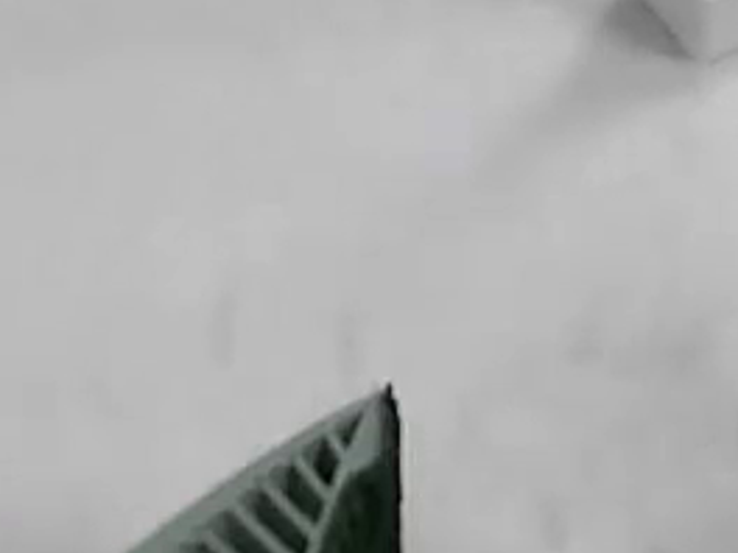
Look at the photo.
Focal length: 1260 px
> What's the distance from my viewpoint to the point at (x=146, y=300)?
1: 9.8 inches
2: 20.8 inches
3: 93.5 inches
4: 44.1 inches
1: 9.8 inches
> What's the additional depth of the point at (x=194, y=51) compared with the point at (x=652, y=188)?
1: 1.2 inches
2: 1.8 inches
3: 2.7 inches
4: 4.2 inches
2: 1.8 inches
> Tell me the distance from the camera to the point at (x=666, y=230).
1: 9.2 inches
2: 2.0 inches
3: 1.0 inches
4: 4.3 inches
1: 9.2 inches
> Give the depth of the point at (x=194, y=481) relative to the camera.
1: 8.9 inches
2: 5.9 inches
1: 8.9 inches
